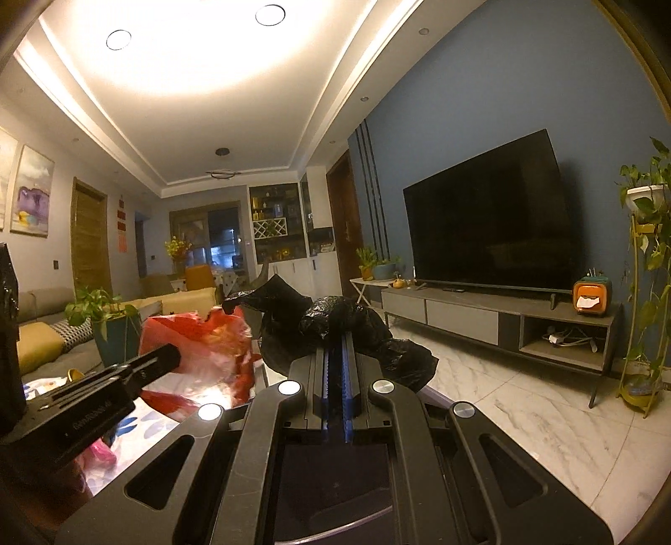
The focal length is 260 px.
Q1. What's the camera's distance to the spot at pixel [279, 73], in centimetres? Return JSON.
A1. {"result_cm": 198.5}

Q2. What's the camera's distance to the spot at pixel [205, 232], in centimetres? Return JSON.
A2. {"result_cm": 467.8}

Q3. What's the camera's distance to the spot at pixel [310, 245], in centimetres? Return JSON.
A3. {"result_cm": 500.6}

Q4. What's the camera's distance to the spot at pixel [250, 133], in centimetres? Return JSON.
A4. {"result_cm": 316.2}

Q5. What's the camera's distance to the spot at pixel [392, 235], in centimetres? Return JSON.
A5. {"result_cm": 280.7}

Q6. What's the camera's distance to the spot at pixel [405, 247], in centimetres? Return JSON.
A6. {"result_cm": 258.8}

